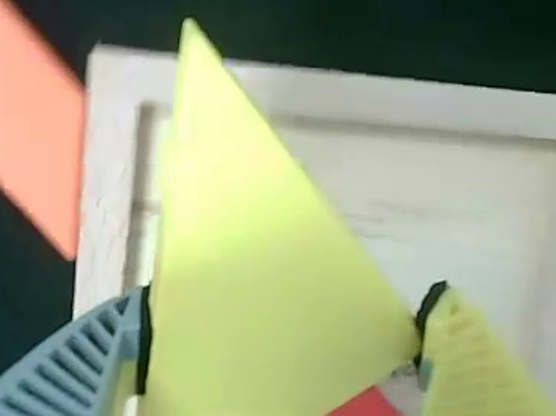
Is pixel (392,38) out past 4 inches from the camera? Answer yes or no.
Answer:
Yes.
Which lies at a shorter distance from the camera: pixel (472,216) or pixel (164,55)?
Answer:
pixel (164,55)
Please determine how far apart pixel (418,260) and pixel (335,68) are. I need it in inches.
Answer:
1.9
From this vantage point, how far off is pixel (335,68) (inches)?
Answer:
5.9
